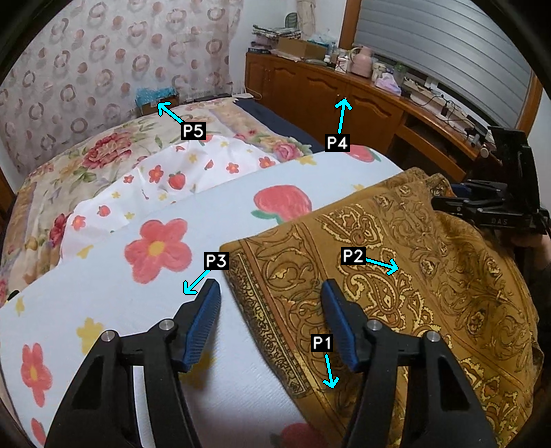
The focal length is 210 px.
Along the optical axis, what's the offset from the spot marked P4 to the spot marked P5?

Along the optical axis, the spot marked P5 is offset behind the spot marked P4 by 167 millimeters.

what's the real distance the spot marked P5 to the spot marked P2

As the crow flies, the spot marked P5 to the spot marked P2 is 1676 millimeters.

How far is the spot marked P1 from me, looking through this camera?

In this image, the depth of the spot marked P1 is roughly 85 millimeters.

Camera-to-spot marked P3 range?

The spot marked P3 appears at a camera distance of 123 millimeters.

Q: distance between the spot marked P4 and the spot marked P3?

Taking depth into account, the spot marked P4 and the spot marked P3 are 1301 millimeters apart.

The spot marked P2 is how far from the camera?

From where the picture was taken, the spot marked P2 is about 128 millimeters away.

